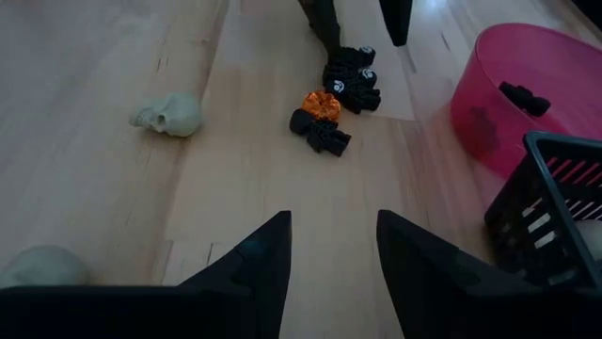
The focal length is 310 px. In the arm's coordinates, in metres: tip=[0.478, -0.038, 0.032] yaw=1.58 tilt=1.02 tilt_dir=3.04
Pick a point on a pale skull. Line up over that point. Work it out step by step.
Pale skull: pixel (170, 116)
Going straight down, the gripper lands at: (313, 259)
Offset right in the picture ≈ -0.074 m
Offset up in the picture ≈ 0.060 m
Picture right, in the arm's axes = (cos(yaw), sin(yaw)) = (cos(1.58), sin(1.58)) = (-0.009, 1.000)
Picture up, in the arm's axes = (-sin(yaw), cos(yaw)) = (-1.000, -0.009)
Move = offset right × picture right + offset up × picture up = -0.074 × (-0.009, 1.000) + 0.060 × (-1.000, -0.009) = (-0.059, -0.075) m
Goal = tip + move = (0.478, -0.038) + (-0.059, -0.075) = (0.419, -0.113) m
Distance to move = √((-0.059)² + (-0.075)²) = 0.095 m
Lined up before the move (within 0.02 m)? 0.095 ≥ 0.02, so no
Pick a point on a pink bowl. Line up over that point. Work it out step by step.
Pink bowl: pixel (525, 56)
Going straight down, the gripper lands at: (313, 259)
Offset right in the picture ≈ 0.147 m
Offset up in the picture ≈ 0.146 m
Picture right, in the arm's axes = (cos(yaw), sin(yaw)) = (cos(1.58), sin(1.58)) = (-0.009, 1.000)
Picture up, in the arm's axes = (-sin(yaw), cos(yaw)) = (-1.000, -0.009)
Move = offset right × picture right + offset up × picture up = 0.147 × (-0.009, 1.000) + 0.146 × (-1.000, -0.009) = (-0.147, 0.146) m
Goal = tip + move = (0.478, -0.038) + (-0.147, 0.146) = (0.331, 0.108) m
Distance to move = √((-0.147)² + 0.146²) = 0.207 m
Lined up before the move (within 0.02 m)? 0.207 ≥ 0.02, so no
